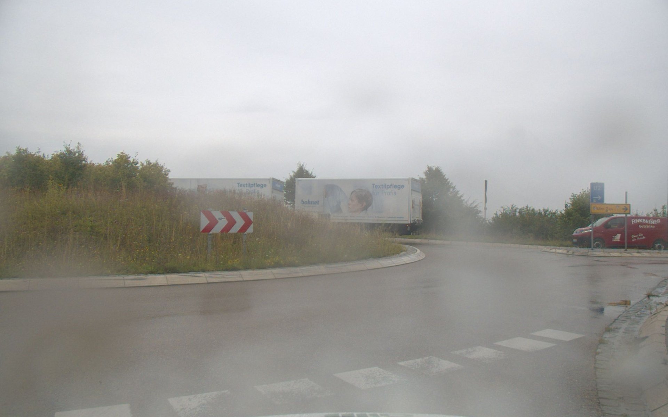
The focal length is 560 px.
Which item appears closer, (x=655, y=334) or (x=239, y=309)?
(x=655, y=334)

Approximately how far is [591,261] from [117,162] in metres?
20.8

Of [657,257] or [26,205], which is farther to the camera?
[657,257]

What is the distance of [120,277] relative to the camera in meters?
10.6

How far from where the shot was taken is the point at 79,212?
50.1 feet

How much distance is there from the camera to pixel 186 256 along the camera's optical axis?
510 inches

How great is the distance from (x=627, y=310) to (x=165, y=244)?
970 cm

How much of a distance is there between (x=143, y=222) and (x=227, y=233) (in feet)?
9.54

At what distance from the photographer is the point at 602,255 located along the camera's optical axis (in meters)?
23.5

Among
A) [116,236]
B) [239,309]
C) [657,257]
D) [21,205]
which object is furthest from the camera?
[657,257]

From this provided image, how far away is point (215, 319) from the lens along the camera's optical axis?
25.2ft

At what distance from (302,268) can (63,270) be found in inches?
195

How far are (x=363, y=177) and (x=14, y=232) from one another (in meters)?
22.0

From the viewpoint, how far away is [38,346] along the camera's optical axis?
234 inches

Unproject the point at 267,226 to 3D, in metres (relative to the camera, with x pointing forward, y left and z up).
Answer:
(17.41, 2.23, -0.63)

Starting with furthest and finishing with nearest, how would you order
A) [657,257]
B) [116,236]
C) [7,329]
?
[657,257] → [116,236] → [7,329]

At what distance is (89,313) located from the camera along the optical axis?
7.86m

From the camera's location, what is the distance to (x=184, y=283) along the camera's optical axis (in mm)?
10926

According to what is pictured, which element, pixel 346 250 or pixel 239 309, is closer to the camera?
pixel 239 309

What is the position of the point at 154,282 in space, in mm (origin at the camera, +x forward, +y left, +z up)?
(10681, 3522, -1398)

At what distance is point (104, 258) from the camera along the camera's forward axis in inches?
471

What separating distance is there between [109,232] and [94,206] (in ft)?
6.85

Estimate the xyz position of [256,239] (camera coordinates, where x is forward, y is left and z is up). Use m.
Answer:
(15.98, 2.36, -0.94)
